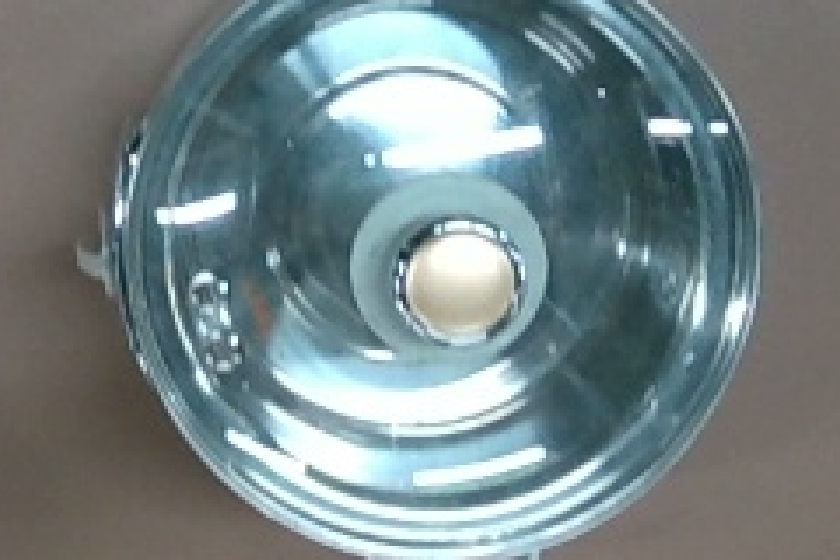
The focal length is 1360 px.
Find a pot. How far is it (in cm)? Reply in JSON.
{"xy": [428, 257], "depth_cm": 46.6}
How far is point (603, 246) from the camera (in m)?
0.58
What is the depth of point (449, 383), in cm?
59.6
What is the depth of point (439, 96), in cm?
60.4
